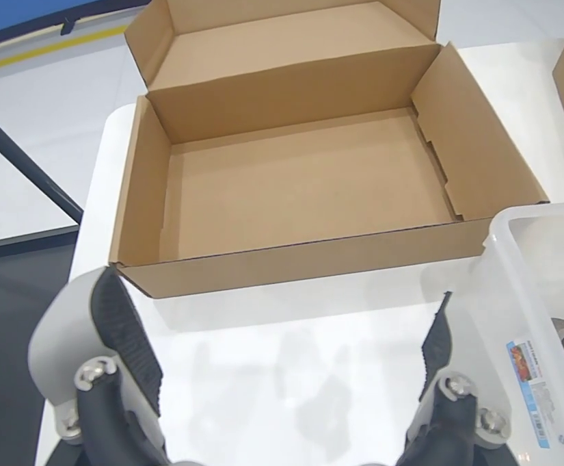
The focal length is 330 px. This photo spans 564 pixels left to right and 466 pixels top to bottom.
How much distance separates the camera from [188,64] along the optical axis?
0.39m

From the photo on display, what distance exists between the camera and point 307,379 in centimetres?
24.4

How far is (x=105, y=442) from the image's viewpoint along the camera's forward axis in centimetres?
6.6

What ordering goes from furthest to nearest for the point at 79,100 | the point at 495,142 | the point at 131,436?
the point at 79,100
the point at 495,142
the point at 131,436

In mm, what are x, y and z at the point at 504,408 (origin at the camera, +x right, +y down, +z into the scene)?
(59, 45, 82)

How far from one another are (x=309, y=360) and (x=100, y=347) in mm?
197

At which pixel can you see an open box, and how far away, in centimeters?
(297, 177), 35.7 centimeters

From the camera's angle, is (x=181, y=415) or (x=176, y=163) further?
(x=176, y=163)

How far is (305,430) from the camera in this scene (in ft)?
0.73

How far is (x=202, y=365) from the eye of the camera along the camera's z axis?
0.25 m

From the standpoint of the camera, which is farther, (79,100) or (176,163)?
(79,100)

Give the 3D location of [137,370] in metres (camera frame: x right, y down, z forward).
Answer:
(-0.045, 0.042, 0.094)

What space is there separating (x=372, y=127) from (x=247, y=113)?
0.458 ft

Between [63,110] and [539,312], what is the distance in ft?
5.27

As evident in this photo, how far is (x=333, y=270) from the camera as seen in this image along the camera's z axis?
0.28 m

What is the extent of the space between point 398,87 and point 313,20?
6.39 inches

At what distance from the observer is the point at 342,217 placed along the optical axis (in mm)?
327

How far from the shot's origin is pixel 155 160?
0.34m
